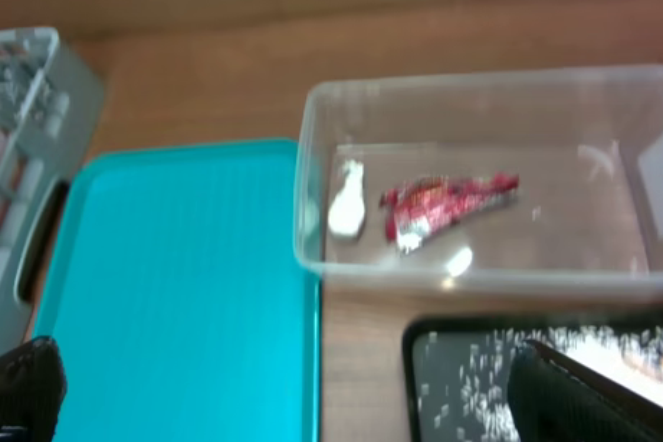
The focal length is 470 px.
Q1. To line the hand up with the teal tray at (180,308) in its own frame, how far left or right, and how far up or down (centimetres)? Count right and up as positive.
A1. [-10.9, -23.8]

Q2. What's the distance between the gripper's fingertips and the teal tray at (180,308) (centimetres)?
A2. 41.0

